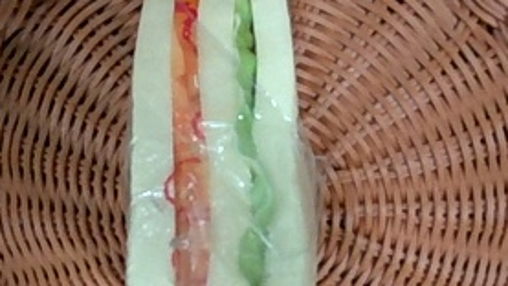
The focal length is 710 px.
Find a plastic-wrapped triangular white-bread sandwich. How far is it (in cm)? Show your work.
Pixel: (220, 270)
Edge pixels: (128, 216), (315, 222)
Span in pixels = sqrt((315 - 128)^2 + (222 - 216)^2) = 187 px
Real span: about 5.2 cm
Depth = focal length * real span / span in pixels = 710 * 5.2 / 187 = 19.7 cm
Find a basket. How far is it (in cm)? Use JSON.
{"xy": [494, 103], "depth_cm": 25.7}
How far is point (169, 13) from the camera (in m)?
0.228
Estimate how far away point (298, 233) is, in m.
0.192
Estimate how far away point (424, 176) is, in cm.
26.2
